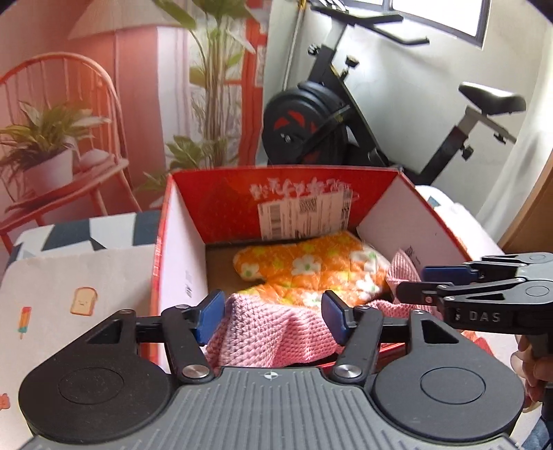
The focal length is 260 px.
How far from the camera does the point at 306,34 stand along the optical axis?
1059 mm

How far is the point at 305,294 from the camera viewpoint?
282 millimetres

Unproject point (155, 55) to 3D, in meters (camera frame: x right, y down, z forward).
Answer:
(-0.289, -0.444, 0.482)

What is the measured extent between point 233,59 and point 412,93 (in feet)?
2.560

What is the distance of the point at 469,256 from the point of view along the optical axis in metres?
0.223

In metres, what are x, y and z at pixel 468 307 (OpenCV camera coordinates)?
(0.127, 0.047, 0.126)

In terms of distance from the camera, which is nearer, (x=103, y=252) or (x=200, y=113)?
(x=103, y=252)

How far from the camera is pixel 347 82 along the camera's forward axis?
3.575 feet

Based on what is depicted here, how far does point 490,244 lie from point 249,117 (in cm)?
82.8

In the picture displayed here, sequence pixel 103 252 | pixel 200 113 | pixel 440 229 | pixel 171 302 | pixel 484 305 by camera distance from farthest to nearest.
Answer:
1. pixel 200 113
2. pixel 103 252
3. pixel 440 229
4. pixel 171 302
5. pixel 484 305

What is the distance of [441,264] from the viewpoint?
253mm

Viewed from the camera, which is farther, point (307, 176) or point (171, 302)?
point (307, 176)

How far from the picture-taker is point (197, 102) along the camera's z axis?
0.661 m

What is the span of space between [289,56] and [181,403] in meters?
1.471

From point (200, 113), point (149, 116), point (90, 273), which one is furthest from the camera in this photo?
point (200, 113)

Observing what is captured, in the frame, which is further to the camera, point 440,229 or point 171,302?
point 440,229

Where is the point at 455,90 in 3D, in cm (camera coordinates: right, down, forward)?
(75.5, -59.1, 73.8)

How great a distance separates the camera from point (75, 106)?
1.346 feet

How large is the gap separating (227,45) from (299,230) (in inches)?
24.23

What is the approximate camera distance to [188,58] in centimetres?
55.1

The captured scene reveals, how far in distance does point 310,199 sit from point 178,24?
575mm

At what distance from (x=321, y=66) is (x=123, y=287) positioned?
1011 millimetres

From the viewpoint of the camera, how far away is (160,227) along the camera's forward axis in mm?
211
